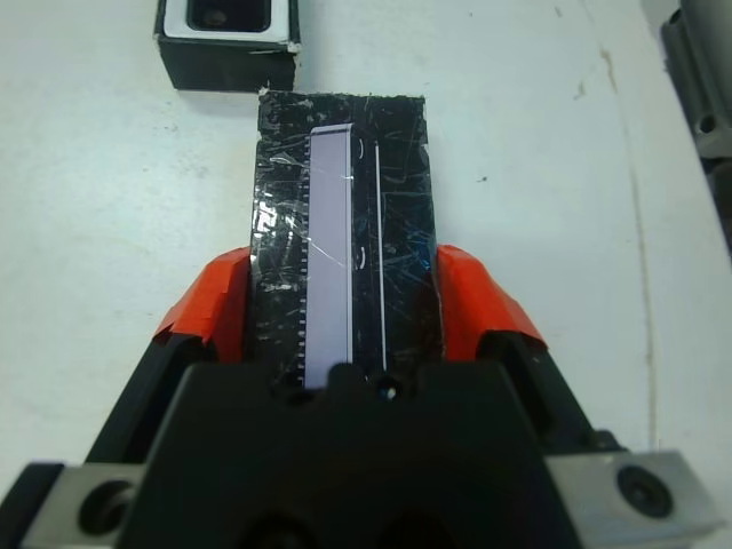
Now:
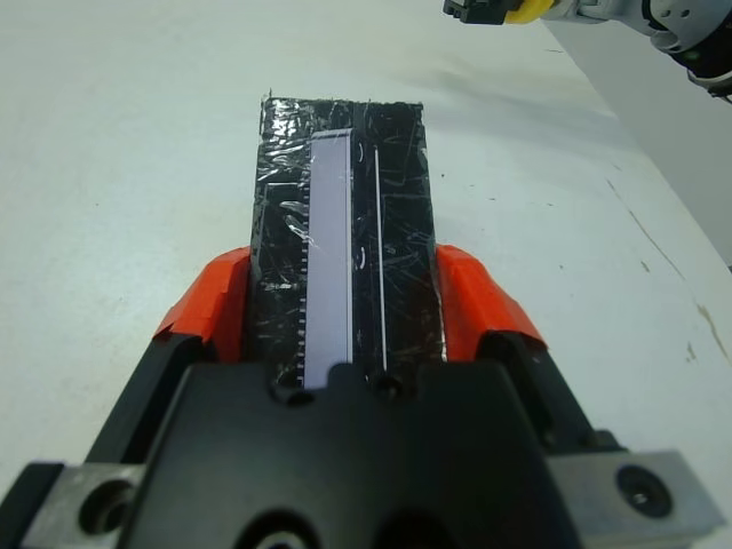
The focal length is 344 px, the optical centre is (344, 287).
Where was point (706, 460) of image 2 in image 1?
[568, 176]
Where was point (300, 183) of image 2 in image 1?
moved
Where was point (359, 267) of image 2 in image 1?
moved
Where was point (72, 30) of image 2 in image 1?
out of view
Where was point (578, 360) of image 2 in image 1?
[467, 103]
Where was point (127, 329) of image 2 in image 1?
[35, 113]
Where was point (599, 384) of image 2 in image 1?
[483, 122]
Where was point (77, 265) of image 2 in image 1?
out of view
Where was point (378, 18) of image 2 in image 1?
out of view
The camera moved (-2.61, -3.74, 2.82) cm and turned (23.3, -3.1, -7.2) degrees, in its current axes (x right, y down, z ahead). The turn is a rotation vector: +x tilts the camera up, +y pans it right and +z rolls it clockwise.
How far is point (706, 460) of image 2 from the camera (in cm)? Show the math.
Same point in image 1: (568, 176)
Lens distortion: too large to triangulate
Depth by eye ≈ 12.1 cm
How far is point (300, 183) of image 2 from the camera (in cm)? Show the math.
Same point in image 1: it moved, so can't triangulate
Depth by eye ≈ 11.8 cm
